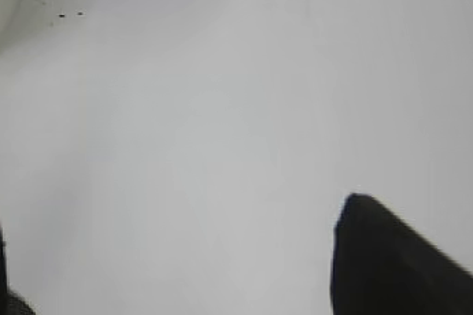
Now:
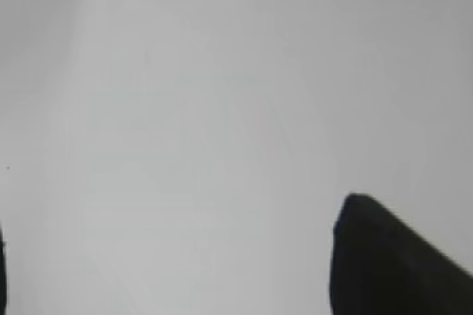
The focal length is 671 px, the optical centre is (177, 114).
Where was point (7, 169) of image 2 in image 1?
[142, 89]
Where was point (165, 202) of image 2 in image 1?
[292, 165]
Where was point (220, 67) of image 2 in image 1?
[384, 38]
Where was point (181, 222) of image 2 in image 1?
[304, 190]
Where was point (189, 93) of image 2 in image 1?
[344, 58]
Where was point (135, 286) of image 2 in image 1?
[241, 241]
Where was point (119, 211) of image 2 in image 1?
[243, 162]
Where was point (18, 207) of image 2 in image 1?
[144, 130]
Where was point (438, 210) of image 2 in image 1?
out of view
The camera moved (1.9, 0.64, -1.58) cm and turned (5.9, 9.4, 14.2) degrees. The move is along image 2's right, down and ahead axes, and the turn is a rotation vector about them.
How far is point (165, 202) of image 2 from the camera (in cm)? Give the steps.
Match in image 1: (292, 165)
Lens distortion: small
With the camera's turn undone = (292, 165) rotated by (-5.9, -9.4, -14.2) degrees = (200, 217)
Disparity in x = 200 - 165 = 35 px
Pixels from centre = 200 - 177 = 23 px
Depth = (focal length × move right - pixels from centre × move ahead) / disparity = (671 × 1.9 - 23 × (-1.58)) / 35 = (1274.9 - (-36.34)) / 35 = 1311.24 / 35 = 37.5 cm
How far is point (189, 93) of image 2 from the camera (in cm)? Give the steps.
Match in image 1: (344, 58)
Lens distortion: small
With the camera's turn undone = (344, 58) rotated by (-5.9, -9.4, -14.2) degrees = (221, 103)
Disparity in x = 221 - 189 = 32 px
Pixels from centre = 221 - 177 = 44 px
Depth = (focal length × move right - pixels from centre × move ahead) / disparity = (671 × 1.9 - 44 × (-1.58)) / 32 = (1274.9 - (-69.52)) / 32 = 1344.42 / 32 = 42.0 cm
